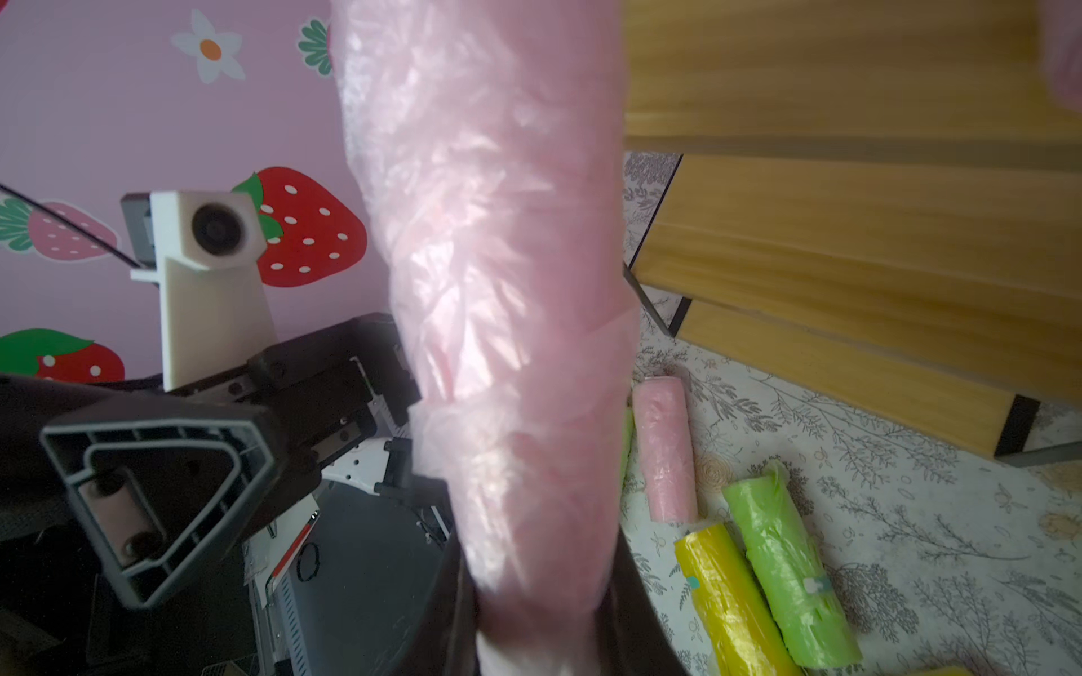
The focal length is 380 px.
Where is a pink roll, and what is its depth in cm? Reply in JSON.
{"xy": [666, 461], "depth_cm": 40.3}
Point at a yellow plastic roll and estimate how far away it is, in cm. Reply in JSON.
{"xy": [730, 606], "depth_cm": 33.9}
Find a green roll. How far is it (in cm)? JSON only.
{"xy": [806, 609], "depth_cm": 30.9}
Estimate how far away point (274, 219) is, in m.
0.546
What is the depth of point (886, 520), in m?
0.338
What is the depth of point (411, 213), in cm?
6.3
